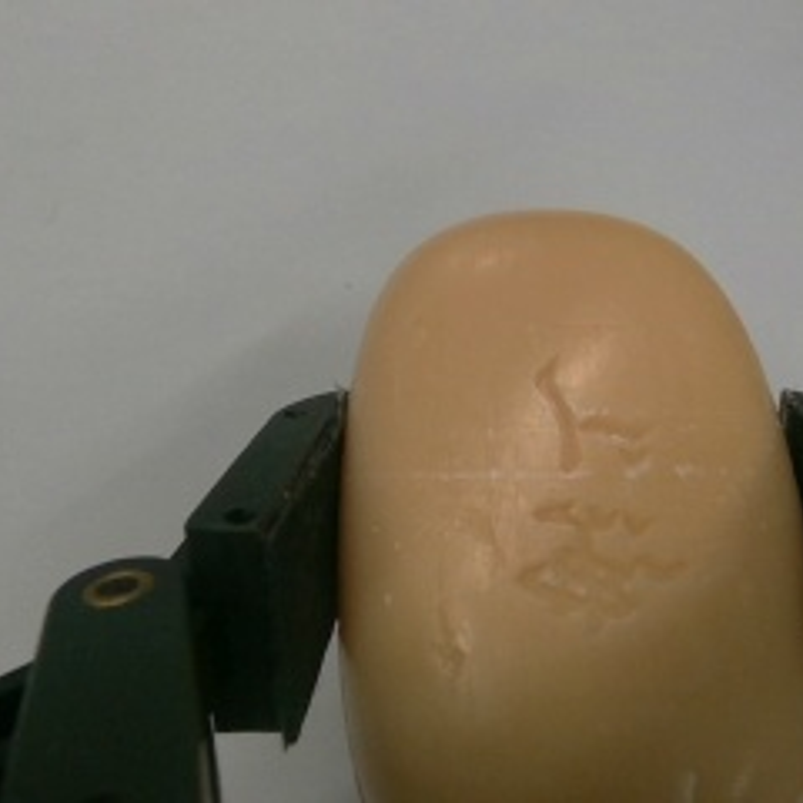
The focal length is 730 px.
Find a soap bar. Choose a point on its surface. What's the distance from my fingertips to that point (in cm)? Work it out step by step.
Where the fingertips would meet: at (550, 450), depth ≈ 11.4 cm
Soap bar: at (580, 613), depth ≈ 7.3 cm
Ahead = object depth − fingertip depth = 7.3 − 11.4 = -4.1 cm
Right of the fingertips ≈ 0.0 cm
Down from the fingertips ≈ 1.4 cm
Total distance = √(ahead² + right² + down²) = √((-4.1)² + 0.0² + 1.4²) = 4.3 cm
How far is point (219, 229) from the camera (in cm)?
18.6
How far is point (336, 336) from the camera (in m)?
0.17
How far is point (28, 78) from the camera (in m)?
0.21
